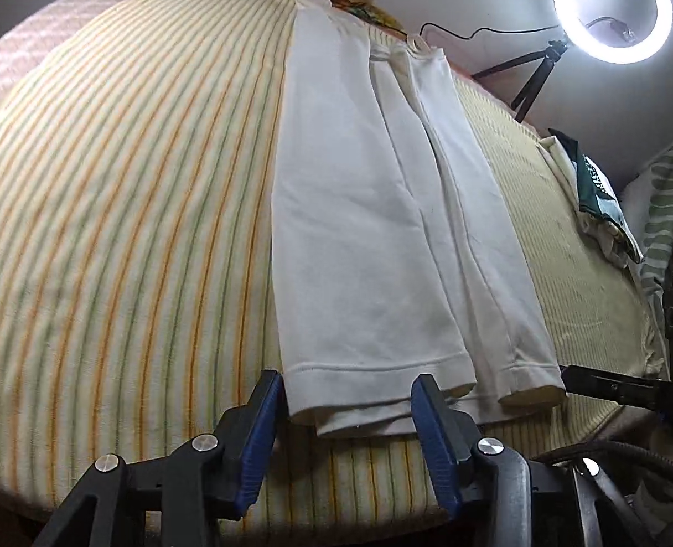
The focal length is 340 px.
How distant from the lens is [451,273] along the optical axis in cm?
20.0

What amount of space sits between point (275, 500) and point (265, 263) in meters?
0.099

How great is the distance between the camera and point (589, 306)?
313 mm

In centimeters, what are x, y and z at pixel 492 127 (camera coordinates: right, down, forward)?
(21.7, -20.9, 41.3)

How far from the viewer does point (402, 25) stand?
486 mm

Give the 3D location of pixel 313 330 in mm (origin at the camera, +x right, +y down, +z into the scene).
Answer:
(-9, 22, 131)

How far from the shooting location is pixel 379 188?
19.7 cm

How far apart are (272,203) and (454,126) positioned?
0.255 metres

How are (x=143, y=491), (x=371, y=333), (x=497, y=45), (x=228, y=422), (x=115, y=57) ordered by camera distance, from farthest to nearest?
(x=497, y=45), (x=115, y=57), (x=371, y=333), (x=228, y=422), (x=143, y=491)

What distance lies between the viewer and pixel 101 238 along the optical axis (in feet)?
0.381

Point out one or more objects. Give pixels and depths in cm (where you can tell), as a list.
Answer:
- ring light [612, 4]
- bed [81, 217]: 11.6 cm
- white garment [363, 250]: 16.8 cm

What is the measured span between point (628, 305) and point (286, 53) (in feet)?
2.043

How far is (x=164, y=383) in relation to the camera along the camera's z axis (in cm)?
10.5

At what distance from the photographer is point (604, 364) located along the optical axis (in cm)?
27.6

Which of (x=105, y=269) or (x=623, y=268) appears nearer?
(x=105, y=269)

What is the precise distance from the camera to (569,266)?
0.326 m

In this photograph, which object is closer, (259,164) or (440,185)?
(259,164)
